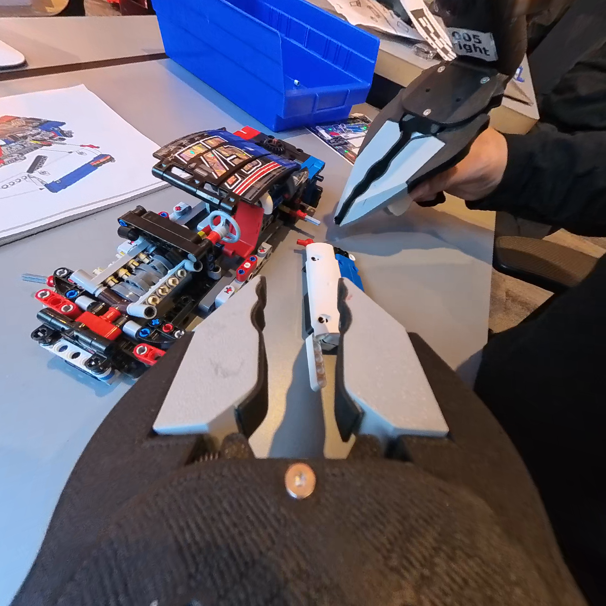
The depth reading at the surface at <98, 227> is 21 centimeters.
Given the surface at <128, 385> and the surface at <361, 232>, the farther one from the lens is the surface at <361, 232>.
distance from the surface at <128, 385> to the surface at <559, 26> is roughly 151 centimeters
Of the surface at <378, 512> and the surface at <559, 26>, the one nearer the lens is the surface at <378, 512>.
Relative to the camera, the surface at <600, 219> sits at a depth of 26 centimeters.
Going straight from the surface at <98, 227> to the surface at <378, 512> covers 26 centimeters.
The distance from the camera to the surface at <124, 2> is 182 centimeters.
